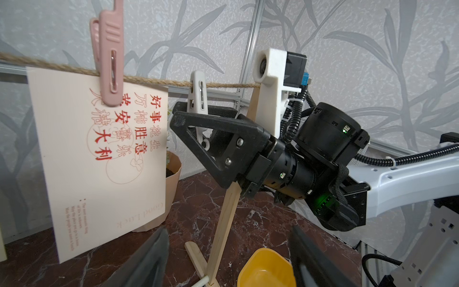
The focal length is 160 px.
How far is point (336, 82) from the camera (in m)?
0.644
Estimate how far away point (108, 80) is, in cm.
11.9
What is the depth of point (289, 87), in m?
0.171
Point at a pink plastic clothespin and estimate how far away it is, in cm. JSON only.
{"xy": [106, 26], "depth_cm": 10.4}
